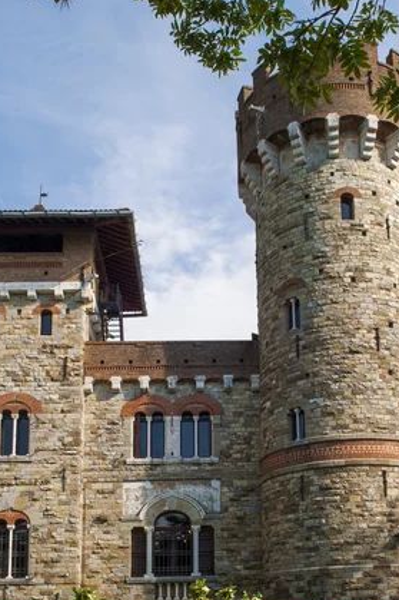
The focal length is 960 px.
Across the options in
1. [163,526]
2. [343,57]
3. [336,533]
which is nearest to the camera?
[343,57]

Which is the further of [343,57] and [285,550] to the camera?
[285,550]

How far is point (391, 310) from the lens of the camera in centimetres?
2411

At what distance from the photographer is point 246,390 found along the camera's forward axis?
27.2 meters

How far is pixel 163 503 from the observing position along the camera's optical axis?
2624 cm

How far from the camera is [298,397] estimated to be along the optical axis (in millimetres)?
23567

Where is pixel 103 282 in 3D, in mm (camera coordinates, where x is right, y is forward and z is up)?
(-3188, 31873, 571)

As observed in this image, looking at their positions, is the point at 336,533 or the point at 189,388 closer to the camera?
the point at 336,533

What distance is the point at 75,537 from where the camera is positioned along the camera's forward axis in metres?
25.3

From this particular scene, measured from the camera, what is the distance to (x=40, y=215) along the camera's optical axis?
27425mm

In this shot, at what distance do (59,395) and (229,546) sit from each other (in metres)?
6.17

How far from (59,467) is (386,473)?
8890 mm

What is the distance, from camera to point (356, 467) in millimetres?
22320

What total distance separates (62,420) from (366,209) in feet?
32.8

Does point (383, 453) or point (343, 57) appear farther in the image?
point (383, 453)

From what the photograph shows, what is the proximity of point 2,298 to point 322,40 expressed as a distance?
2156 centimetres

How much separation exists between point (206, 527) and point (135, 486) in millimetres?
2248

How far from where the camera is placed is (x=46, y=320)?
90.1 feet

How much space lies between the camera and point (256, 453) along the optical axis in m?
26.6

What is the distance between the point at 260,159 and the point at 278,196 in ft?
4.62

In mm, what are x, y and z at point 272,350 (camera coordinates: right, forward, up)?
(1893, 24969, -1300)

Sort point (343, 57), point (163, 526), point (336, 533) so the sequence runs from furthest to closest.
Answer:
1. point (163, 526)
2. point (336, 533)
3. point (343, 57)

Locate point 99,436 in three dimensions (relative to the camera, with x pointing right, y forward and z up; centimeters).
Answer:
(-280, 2680, -379)
